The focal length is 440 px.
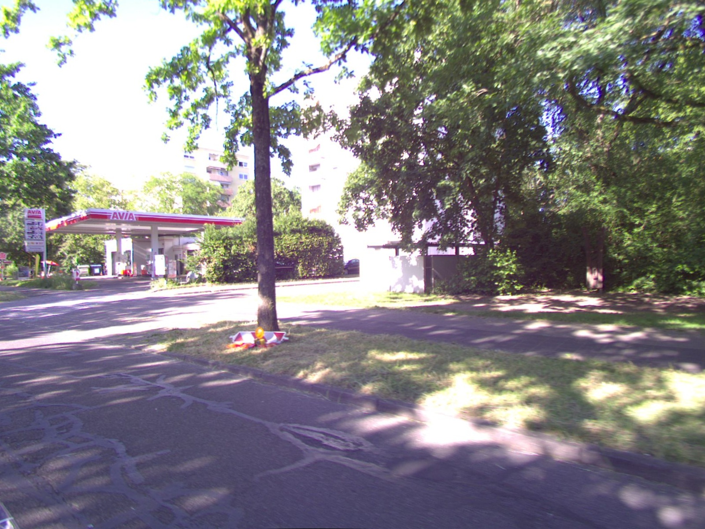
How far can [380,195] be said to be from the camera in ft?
53.8

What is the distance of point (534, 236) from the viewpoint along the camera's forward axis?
2019 cm

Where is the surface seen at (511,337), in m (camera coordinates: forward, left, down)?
(8.24, -2.87, 1.28)

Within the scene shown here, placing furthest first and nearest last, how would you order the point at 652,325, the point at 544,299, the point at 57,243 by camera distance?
1. the point at 57,243
2. the point at 544,299
3. the point at 652,325

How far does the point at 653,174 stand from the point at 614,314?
10438 millimetres

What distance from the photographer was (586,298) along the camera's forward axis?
1544 cm

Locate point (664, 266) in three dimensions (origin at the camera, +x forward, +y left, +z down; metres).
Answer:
(17.50, -11.64, 0.07)

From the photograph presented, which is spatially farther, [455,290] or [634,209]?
[634,209]

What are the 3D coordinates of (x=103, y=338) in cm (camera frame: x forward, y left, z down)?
(968, 573, 166)

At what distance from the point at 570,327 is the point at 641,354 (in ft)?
7.57

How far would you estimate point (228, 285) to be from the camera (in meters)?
25.3

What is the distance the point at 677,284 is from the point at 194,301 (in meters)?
18.5

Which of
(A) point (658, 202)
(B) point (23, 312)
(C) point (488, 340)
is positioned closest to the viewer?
(C) point (488, 340)

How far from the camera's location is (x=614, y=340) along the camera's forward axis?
25.1 ft

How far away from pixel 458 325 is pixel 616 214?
45.2 feet

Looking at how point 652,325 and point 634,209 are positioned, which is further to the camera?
point 634,209

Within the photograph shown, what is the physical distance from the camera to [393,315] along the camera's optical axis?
37.2 ft

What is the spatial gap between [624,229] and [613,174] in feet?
14.9

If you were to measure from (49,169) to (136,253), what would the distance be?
23160 millimetres

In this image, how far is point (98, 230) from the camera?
4000 centimetres

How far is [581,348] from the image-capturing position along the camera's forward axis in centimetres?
720

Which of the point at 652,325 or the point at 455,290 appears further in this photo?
the point at 455,290

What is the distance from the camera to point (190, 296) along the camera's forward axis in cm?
2110
